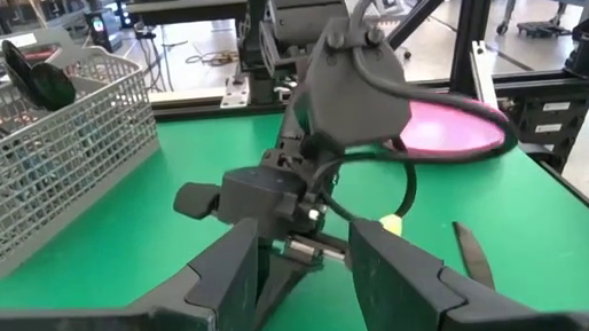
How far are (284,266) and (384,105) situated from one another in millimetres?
136

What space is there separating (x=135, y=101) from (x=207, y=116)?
17.0cm

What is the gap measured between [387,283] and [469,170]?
17.82 inches

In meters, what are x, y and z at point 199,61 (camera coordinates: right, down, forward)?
(-0.957, -1.048, 3.711)

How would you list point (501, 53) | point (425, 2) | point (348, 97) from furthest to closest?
point (501, 53) → point (425, 2) → point (348, 97)

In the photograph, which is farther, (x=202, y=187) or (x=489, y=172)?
(x=489, y=172)

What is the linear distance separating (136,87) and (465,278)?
542 mm

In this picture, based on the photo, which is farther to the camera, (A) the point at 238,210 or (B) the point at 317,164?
(B) the point at 317,164

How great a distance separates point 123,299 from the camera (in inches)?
13.15

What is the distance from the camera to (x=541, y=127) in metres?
0.721

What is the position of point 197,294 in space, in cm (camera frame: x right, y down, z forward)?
(-1.7, 2.2, 6.2)

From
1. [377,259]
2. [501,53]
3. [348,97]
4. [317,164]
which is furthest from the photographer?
[501,53]

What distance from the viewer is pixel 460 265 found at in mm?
350

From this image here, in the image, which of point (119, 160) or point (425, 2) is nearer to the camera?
point (119, 160)

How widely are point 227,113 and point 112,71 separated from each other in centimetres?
20.9

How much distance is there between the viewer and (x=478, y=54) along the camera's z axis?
0.647 meters

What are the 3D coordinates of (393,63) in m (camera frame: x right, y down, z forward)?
(0.057, -0.059, 0.221)

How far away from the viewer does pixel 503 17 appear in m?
4.067

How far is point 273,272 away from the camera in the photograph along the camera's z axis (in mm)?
276

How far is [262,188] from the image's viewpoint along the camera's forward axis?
22.6 centimetres

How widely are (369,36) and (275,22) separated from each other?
9.2 centimetres

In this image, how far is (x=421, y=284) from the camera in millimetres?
69

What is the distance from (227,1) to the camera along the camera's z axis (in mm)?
1151
